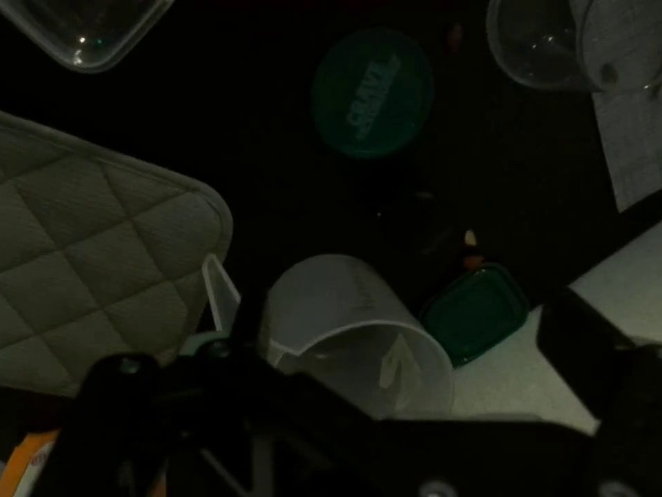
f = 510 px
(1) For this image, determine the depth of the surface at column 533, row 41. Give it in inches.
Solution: 14.3 in
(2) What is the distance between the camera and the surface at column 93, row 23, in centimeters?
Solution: 28.7 cm
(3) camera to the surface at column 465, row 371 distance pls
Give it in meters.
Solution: 0.504 m
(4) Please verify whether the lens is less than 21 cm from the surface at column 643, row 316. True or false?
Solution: false
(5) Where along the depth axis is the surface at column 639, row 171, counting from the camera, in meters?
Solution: 0.431 m
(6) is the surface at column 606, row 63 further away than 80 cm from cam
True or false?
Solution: false
